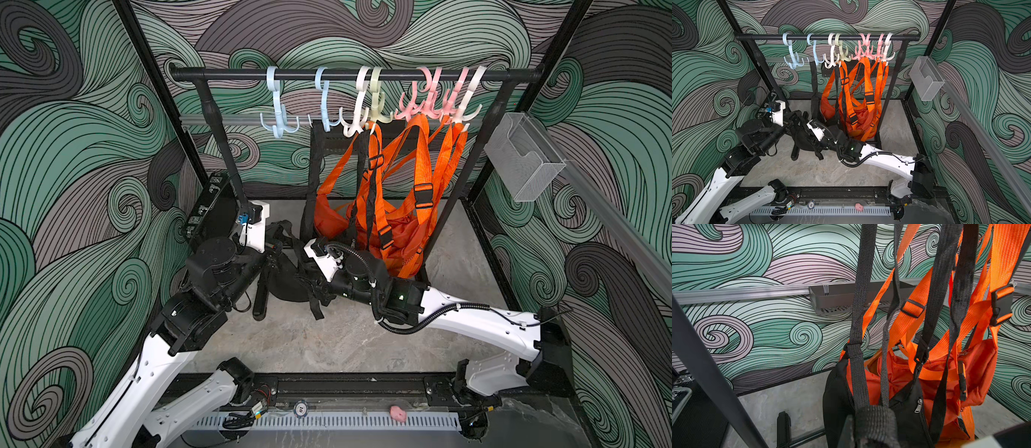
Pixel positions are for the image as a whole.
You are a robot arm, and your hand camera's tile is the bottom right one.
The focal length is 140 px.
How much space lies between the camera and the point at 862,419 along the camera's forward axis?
0.258 feet

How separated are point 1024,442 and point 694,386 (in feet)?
1.932

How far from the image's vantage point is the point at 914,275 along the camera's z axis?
732 mm

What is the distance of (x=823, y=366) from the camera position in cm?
76.0

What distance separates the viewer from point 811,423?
51.4 centimetres

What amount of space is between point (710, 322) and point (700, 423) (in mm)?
289

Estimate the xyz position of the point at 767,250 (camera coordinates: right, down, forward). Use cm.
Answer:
(-26.2, -25.1, 46.4)

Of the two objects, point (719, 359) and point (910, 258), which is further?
point (910, 258)

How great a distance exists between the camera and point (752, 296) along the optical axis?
0.485m

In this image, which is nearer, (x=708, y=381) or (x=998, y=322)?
(x=708, y=381)

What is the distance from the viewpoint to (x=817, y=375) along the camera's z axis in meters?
0.702

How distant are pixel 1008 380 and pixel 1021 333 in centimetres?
20.2

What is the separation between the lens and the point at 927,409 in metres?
0.293

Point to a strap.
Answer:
[874, 419]

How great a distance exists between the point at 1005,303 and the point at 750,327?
719 millimetres

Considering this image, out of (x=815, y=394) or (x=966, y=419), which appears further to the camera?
(x=815, y=394)

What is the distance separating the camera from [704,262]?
0.421 metres

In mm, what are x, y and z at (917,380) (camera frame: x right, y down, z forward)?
(124, 79, 261)
